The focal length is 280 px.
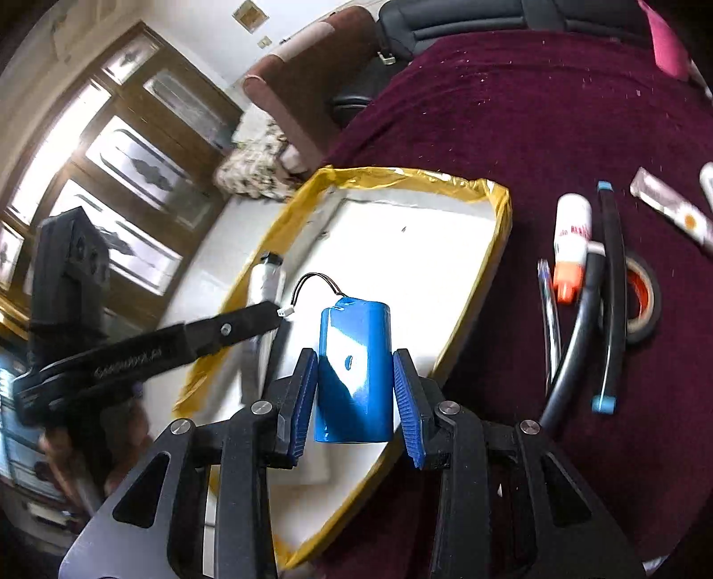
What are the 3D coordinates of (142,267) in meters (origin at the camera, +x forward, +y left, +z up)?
(2.129, 2.102, 0.226)

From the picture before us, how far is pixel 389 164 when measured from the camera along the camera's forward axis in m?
0.27

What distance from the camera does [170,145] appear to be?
2.02m

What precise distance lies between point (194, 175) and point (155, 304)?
4.585ft

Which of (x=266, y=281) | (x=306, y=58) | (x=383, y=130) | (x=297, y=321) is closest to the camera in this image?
(x=266, y=281)

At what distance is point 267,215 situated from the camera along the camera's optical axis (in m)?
1.98

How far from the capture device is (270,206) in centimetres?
201.6

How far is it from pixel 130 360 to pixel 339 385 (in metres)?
0.09

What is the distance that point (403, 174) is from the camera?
0.19 meters

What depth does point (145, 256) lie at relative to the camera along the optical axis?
213.0cm

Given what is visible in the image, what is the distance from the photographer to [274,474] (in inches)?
6.72

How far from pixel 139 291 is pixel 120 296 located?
22.4 centimetres

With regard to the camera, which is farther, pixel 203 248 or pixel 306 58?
pixel 203 248

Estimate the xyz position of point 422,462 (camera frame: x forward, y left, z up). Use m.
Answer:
(0.065, -0.020, -0.049)

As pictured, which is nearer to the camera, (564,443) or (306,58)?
(564,443)

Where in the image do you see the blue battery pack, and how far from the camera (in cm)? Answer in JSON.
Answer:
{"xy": [354, 374], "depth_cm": 11.2}

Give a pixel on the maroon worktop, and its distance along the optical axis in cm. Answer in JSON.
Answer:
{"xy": [535, 112], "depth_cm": 19.8}

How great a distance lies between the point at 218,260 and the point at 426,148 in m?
2.26

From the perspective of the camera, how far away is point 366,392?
10.8 centimetres
